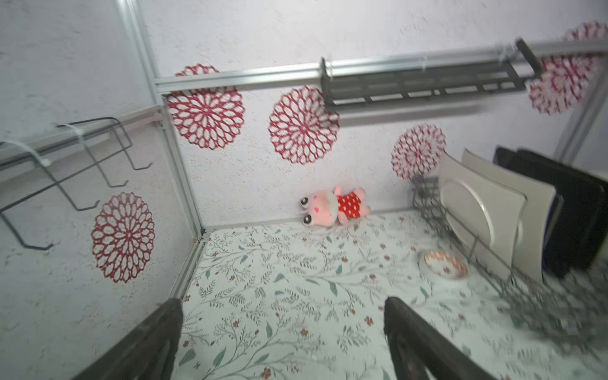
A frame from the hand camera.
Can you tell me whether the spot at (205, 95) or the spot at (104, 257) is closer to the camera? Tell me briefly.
The nearer one is the spot at (104, 257).

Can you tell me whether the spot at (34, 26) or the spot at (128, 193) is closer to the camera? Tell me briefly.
The nearer one is the spot at (34, 26).

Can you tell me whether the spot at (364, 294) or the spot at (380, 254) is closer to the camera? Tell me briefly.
The nearer one is the spot at (364, 294).

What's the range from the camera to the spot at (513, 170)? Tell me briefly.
I'd estimate 48.3 cm.

